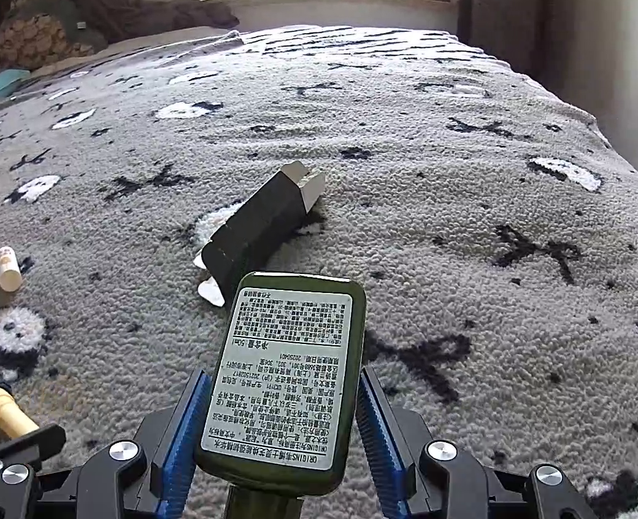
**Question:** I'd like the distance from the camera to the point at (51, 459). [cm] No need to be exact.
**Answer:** 14 cm

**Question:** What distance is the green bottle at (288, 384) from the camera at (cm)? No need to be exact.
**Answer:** 10 cm

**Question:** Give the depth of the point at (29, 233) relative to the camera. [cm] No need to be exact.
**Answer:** 29 cm

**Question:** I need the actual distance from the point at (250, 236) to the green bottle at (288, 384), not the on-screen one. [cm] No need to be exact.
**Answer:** 15 cm

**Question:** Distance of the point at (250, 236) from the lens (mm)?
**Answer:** 239 mm

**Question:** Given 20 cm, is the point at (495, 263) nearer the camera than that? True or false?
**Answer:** false

